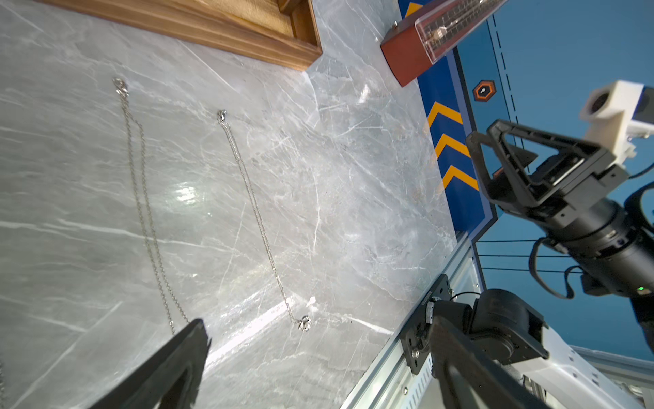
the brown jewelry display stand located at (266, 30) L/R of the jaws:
left
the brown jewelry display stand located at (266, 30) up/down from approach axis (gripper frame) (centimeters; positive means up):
12.5
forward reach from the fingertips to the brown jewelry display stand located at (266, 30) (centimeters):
20.3
